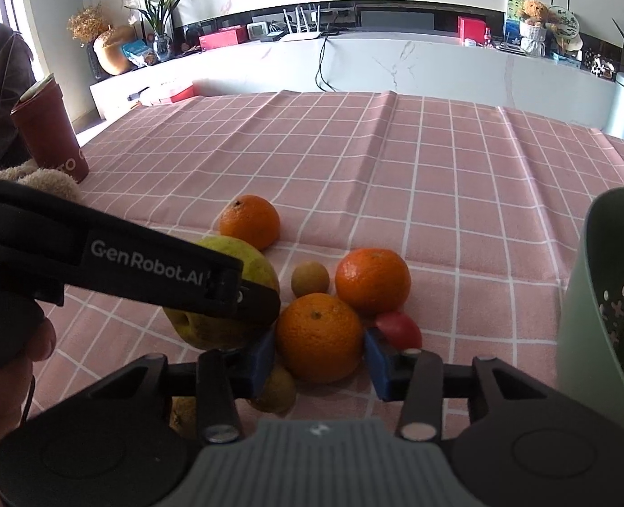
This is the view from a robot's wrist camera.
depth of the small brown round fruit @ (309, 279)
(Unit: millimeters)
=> Approximately 200 mm.
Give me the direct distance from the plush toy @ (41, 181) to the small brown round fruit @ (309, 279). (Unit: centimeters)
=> Approximately 33.0 cm.
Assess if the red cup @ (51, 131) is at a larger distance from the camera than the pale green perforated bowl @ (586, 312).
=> Yes.
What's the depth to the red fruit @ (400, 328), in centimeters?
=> Approximately 16.1 cm.
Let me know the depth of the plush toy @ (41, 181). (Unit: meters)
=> Approximately 0.283 m.
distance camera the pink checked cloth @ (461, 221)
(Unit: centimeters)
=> Approximately 24.2 cm.
